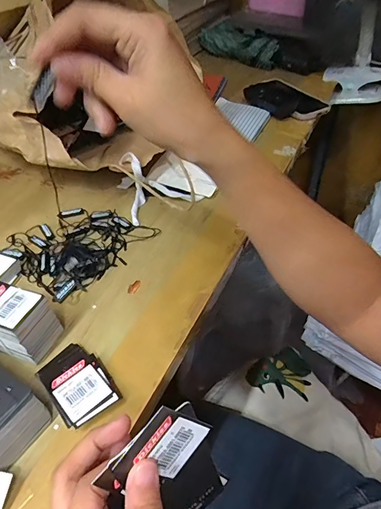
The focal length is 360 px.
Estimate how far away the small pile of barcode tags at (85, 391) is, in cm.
30.2
